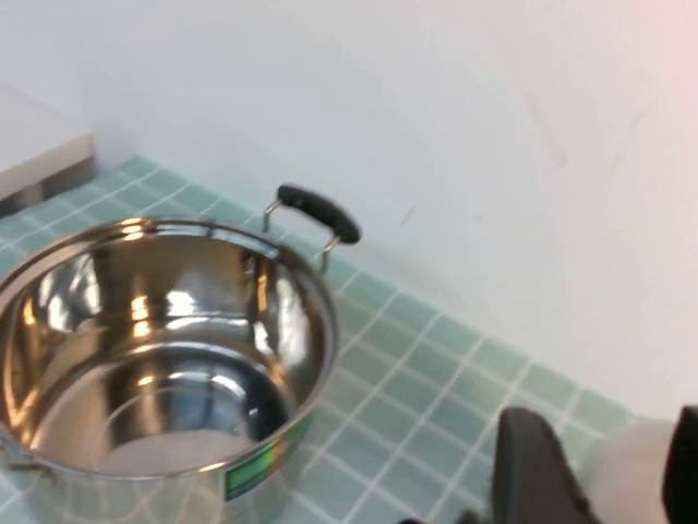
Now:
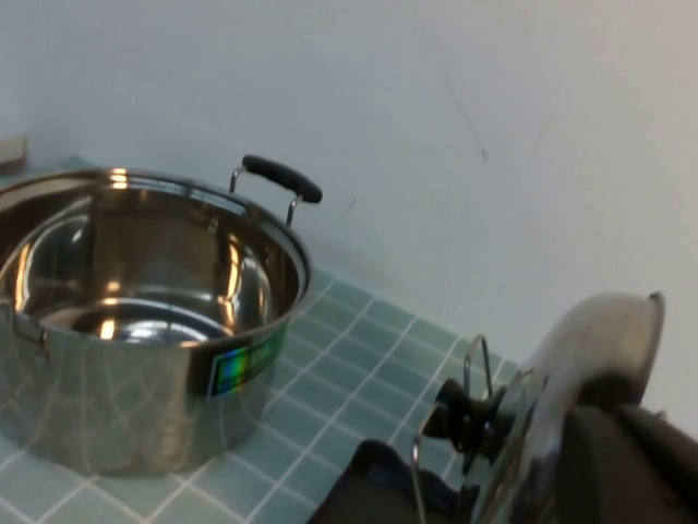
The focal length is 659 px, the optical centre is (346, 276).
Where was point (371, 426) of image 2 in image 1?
[416, 488]
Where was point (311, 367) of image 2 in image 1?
[358, 413]
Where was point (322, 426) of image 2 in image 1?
[362, 493]
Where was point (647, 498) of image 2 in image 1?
on the gripper
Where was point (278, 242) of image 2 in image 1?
[310, 295]
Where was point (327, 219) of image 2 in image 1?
[384, 229]
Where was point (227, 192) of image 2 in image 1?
[258, 231]
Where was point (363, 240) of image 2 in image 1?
[423, 253]
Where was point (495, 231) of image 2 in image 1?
[570, 255]
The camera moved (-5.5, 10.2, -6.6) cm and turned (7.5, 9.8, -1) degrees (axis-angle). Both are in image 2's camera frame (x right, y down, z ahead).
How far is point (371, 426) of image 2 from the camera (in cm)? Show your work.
Same point in image 1: (416, 488)
Lens distortion: small
Corrected for the turn = (416, 488) rotated by (-7.5, -9.8, 1) degrees = (299, 588)
Shift in y = 588 − 426 = 162 px
Pixels from centre = 588 − 276 = 312 px
Depth = (focal length × move down − pixels from centre × move ahead) / shift = (659 × 10.2 − 312 × (-6.6)) / 162 = (6721.8 − (-2059.2)) / 162 = 8781 / 162 = 54.2 cm
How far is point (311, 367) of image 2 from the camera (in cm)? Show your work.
Same point in image 1: (358, 413)
Lens distortion: small
Corrected for the turn = (358, 413) rotated by (-7.5, -9.8, 1) degrees = (239, 508)
Shift in y = 508 − 367 = 141 px
Pixels from centre = 508 − 276 = 232 px
Depth = (focal length × move down − pixels from centre × move ahead) / shift = (659 × 10.2 − 232 × (-6.6)) / 141 = (6721.8 − (-1531.2)) / 141 = 8253 / 141 = 58.5 cm
